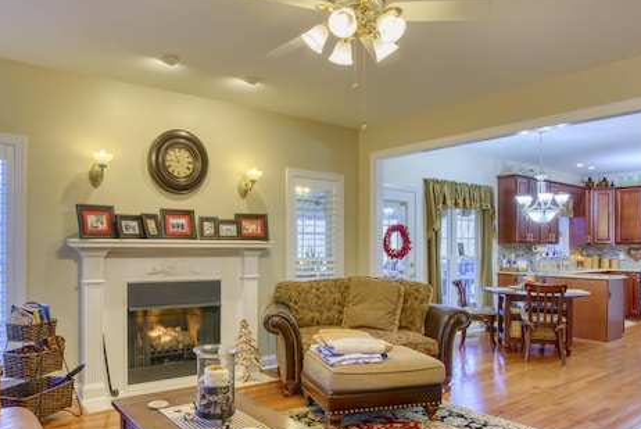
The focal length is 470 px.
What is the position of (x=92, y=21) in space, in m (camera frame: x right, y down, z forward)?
(-1.46, -1.23, 2.94)

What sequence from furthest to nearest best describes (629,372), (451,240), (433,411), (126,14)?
(451,240)
(629,372)
(433,411)
(126,14)

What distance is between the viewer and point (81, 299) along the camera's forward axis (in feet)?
11.9

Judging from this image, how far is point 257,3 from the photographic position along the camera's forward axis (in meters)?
2.81

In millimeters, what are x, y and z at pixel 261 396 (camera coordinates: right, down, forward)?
(-508, 1560, 3878)

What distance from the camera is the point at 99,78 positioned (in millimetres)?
3881

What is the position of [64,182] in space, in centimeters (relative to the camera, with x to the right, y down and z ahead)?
(-209, -26, 365)

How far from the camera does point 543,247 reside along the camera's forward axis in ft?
28.8

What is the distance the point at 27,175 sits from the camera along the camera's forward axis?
347 cm

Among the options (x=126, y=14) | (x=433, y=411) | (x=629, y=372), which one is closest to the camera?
(x=126, y=14)

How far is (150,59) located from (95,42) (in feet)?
1.41

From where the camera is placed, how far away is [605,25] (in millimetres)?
3265

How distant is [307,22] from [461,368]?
3.85m

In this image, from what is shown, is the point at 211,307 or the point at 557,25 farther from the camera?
the point at 211,307

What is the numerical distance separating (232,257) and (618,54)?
3520 mm

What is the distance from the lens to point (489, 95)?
4613 millimetres

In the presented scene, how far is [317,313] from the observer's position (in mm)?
4555

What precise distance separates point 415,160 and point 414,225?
913 mm

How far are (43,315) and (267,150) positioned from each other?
269 centimetres

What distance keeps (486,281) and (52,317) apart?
621 centimetres

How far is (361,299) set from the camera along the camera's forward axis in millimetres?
4586

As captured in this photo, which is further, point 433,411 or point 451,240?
point 451,240

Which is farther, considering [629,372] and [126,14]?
[629,372]
